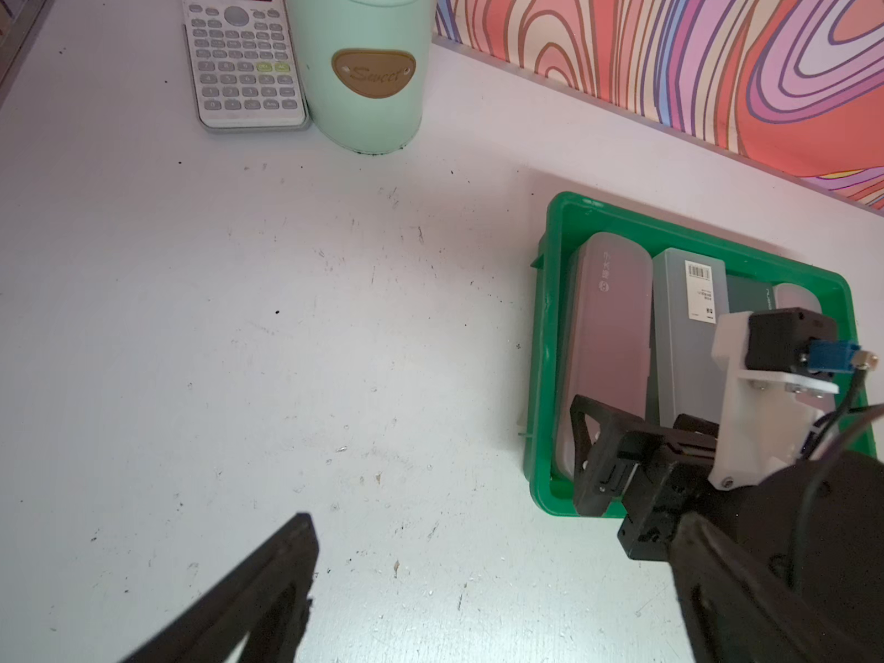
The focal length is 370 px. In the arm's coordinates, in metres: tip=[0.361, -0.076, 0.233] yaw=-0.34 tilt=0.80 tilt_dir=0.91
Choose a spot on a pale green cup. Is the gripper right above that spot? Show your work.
Pale green cup: pixel (362, 85)
Going straight down, the gripper lands at: (409, 472)
Offset right in the image ≈ -0.056 m
Offset up in the image ≈ 0.258 m
Image right, in the arm's axes = (cos(yaw), sin(yaw)) = (cos(-0.34), sin(-0.34)) = (0.943, -0.333)
Image up, in the arm's axes = (-sin(yaw), cos(yaw)) = (0.333, 0.943)
Move = offset right · image right + offset up · image up = -0.056 · (0.943, -0.333) + 0.258 · (0.333, 0.943) = (0.033, 0.262) m
Target = tip + move = (0.361, -0.076) + (0.033, 0.262) = (0.394, 0.186) m
Distance to move = √(0.033² + 0.262²) = 0.264 m
Lined up (within 0.02 m)? 0.264 ≥ 0.02, so no
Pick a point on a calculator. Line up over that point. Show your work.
Calculator: pixel (242, 63)
Going straight down, the gripper lands at: (409, 472)
Offset right in the image ≈ -0.158 m
Offset up in the image ≈ 0.309 m
Image right, in the arm's axes = (cos(yaw), sin(yaw)) = (cos(-0.34), sin(-0.34)) = (0.943, -0.333)
Image up, in the arm's axes = (-sin(yaw), cos(yaw)) = (0.333, 0.943)
Move = offset right · image right + offset up · image up = -0.158 · (0.943, -0.333) + 0.309 · (0.333, 0.943) = (-0.046, 0.344) m
Target = tip + move = (0.361, -0.076) + (-0.046, 0.344) = (0.315, 0.268) m
Distance to move = √((-0.046)² + 0.344²) = 0.347 m
Lined up before moving (within 0.02 m)? 0.347 ≥ 0.02, so no
